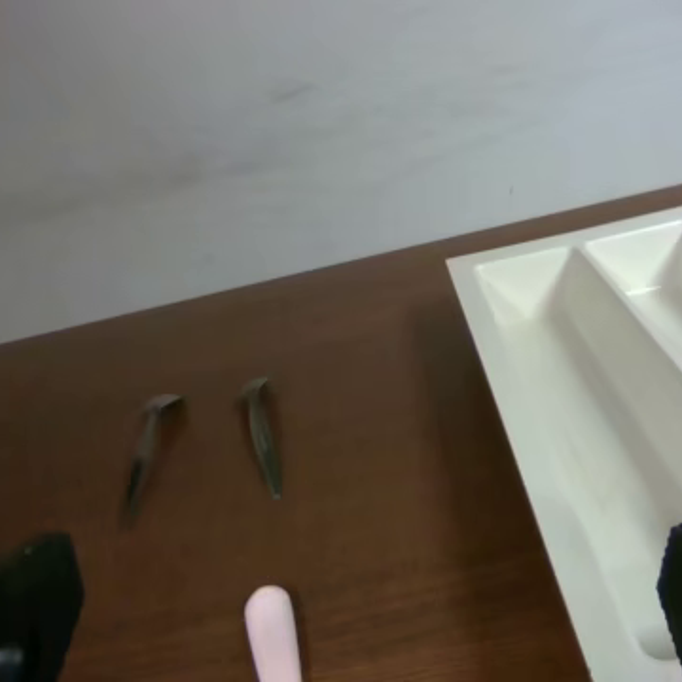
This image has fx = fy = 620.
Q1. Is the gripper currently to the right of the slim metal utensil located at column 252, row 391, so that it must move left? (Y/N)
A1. Y

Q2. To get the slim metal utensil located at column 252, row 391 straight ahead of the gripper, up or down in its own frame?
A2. It's down.

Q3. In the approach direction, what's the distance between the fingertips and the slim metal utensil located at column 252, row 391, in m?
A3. Estimated 0.321 metres.

